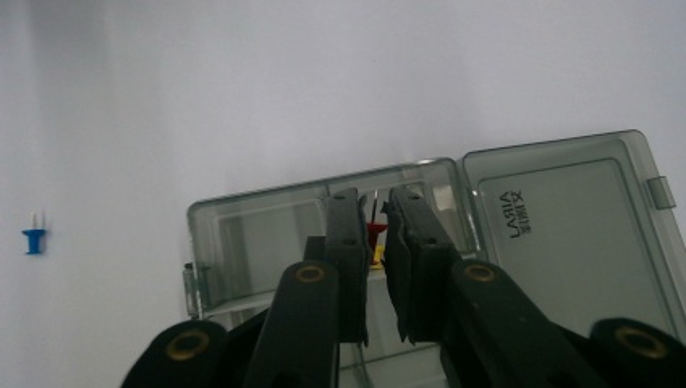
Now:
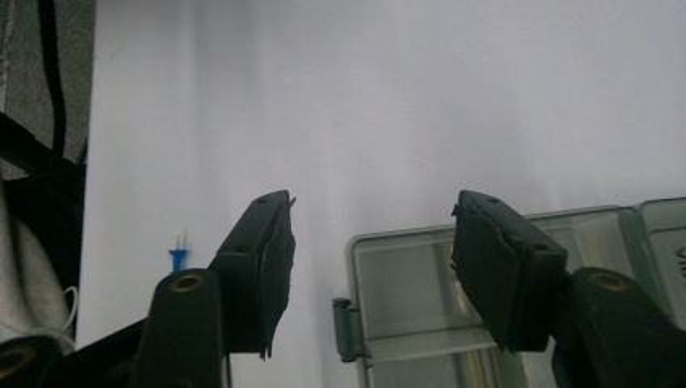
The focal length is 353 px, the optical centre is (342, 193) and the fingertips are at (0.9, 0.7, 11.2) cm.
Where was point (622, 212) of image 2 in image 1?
[445, 164]
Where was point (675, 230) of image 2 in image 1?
[500, 178]
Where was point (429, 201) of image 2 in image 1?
[289, 162]
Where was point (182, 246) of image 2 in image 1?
[40, 225]
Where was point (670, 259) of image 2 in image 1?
[496, 203]
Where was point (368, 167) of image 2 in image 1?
[226, 133]
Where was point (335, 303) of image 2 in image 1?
[186, 267]
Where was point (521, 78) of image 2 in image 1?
[379, 43]
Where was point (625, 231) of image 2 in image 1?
[452, 182]
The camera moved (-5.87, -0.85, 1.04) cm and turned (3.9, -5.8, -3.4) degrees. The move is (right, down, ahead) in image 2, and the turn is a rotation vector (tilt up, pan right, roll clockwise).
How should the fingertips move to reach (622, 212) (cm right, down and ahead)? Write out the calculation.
In image 1: (445, 164)
Lens distortion: small
Without the rotation = (445, 164) rotated by (-3.9, 5.8, 3.4) degrees = (486, 195)
Parallax in x = 486 - 622 = -136 px
Pixels from centre = 486 - 342 = 144 px
Depth = (focal length * move right - pixels from centre * move ahead) / parallax = (353 * (-5.87) - 144 * 1.04) / (-136) = (-2072.11 - 149.76) / (-136) = -2221.87 / (-136) = 16.3 cm
Right of the camera: about 13.1 cm
Down from the camera: about 0.9 cm
Offset = (right, down, depth) - fingertips = (13.1, 0.9, 16.3) - (0.9, 0.7, 11.2) = (12.2, 0.2, 5.1) cm
Between the fingers? no
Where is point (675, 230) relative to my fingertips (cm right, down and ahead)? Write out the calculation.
In image 1: (500, 178)
Lens distortion: small
Without the rotation = (500, 178) rotated by (-3.9, 5.8, 3.4) degrees = (545, 213)
Parallax in x = 545 - 675 = -130 px
Pixels from centre = 545 - 342 = 203 px
Depth = (focal length * move right - pixels from centre * move ahead) / parallax = (353 * (-5.87) - 203 * 1.04) / (-130) = (-2072.11 - 211.12) / (-130) = -2283.23 / (-130) = 17.6 cm
Right of the camera: about 16.8 cm
Down from the camera: about 1.8 cm
Offset = (right, down, depth) - fingertips = (16.8, 1.8, 17.6) - (0.9, 0.7, 11.2) = (15.9, 1.1, 6.4) cm
Between the fingers? no
